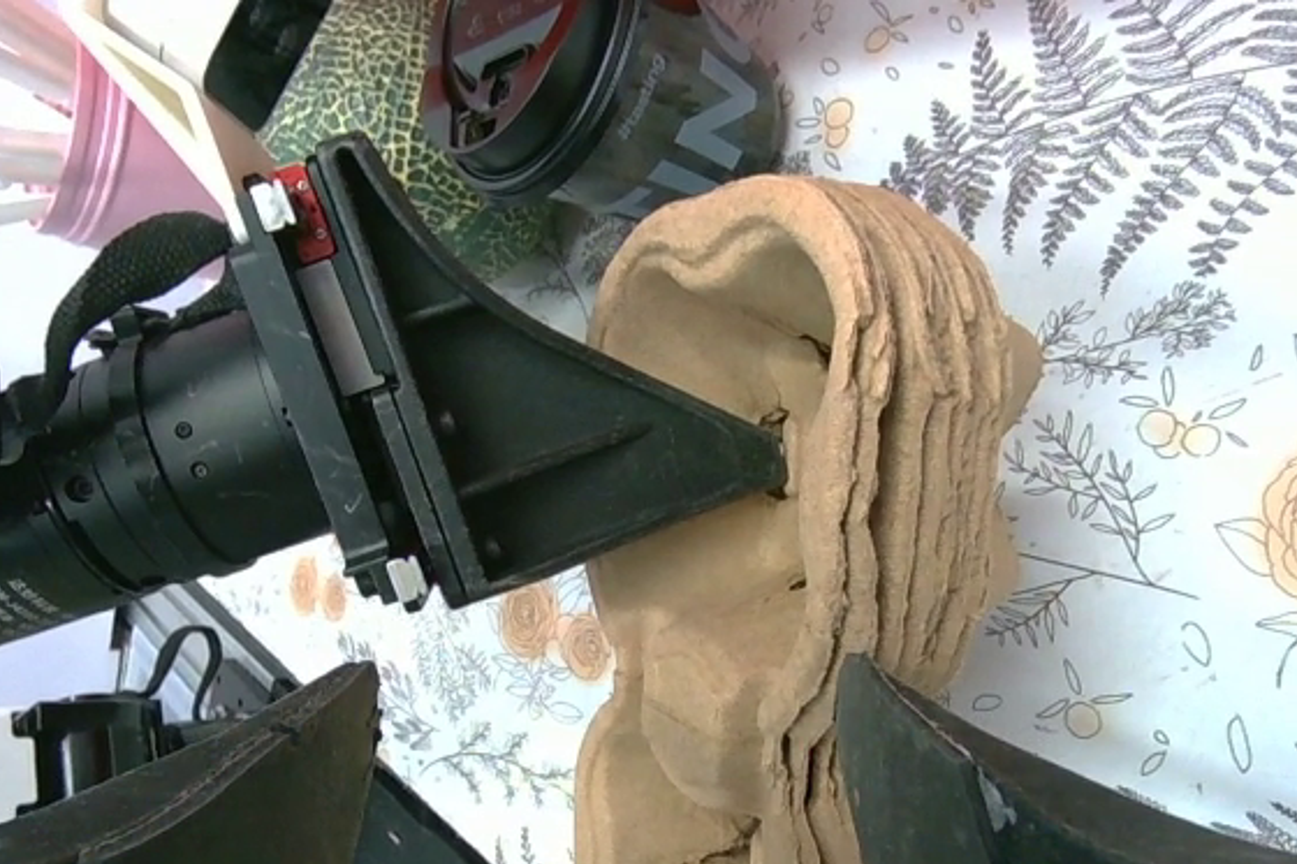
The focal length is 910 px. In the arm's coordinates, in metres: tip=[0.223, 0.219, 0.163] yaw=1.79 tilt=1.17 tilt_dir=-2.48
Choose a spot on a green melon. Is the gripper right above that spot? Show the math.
Green melon: at (360, 79)
Spot straight below the gripper: (759, 680)
Error right in the image ≈ -0.162 m
Error up in the image ≈ 0.203 m
Image right, in the arm's axes = (cos(yaw), sin(yaw)) = (cos(1.79), sin(1.79)) = (-0.217, 0.976)
Image up, in the arm's axes = (-sin(yaw), cos(yaw)) = (-0.976, -0.217)
Move = error right * image right + error up * image up = -0.162 * (-0.217, 0.976) + 0.203 * (-0.976, -0.217) = (-0.163, -0.202) m
Target = tip + move = (0.223, 0.219) + (-0.163, -0.202) = (0.060, 0.017) m
Distance to move = sqrt((-0.163)^2 + (-0.202)^2) = 0.260 m
Lined up (within 0.02 m)? 0.260 >= 0.02, so no
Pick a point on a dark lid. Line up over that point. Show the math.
Dark lid: at (524, 70)
Spot straight below the gripper: (759, 680)
Error right in the image ≈ -0.076 m
Error up in the image ≈ 0.165 m
Image right, in the arm's axes = (cos(yaw), sin(yaw)) = (cos(1.79), sin(1.79)) = (-0.217, 0.976)
Image up, in the arm's axes = (-sin(yaw), cos(yaw)) = (-0.976, -0.217)
Move = error right * image right + error up * image up = -0.076 * (-0.217, 0.976) + 0.165 * (-0.976, -0.217) = (-0.145, -0.110) m
Target = tip + move = (0.223, 0.219) + (-0.145, -0.110) = (0.078, 0.109) m
Distance to move = sqrt((-0.145)^2 + (-0.110)^2) = 0.182 m
Lined up before the move (within 0.02 m)? 0.182 >= 0.02, so no
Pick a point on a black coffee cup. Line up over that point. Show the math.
Black coffee cup: at (601, 105)
Spot straight below the gripper: (759, 680)
Error right in the image ≈ -0.061 m
Error up in the image ≈ 0.155 m
Image right, in the arm's axes = (cos(yaw), sin(yaw)) = (cos(1.79), sin(1.79)) = (-0.217, 0.976)
Image up, in the arm's axes = (-sin(yaw), cos(yaw)) = (-0.976, -0.217)
Move = error right * image right + error up * image up = -0.061 * (-0.217, 0.976) + 0.155 * (-0.976, -0.217) = (-0.138, -0.093) m
Target = tip + move = (0.223, 0.219) + (-0.138, -0.093) = (0.085, 0.126) m
Distance to move = sqrt((-0.138)^2 + (-0.093)^2) = 0.166 m
Lined up before the move (within 0.02 m)? 0.166 >= 0.02, so no
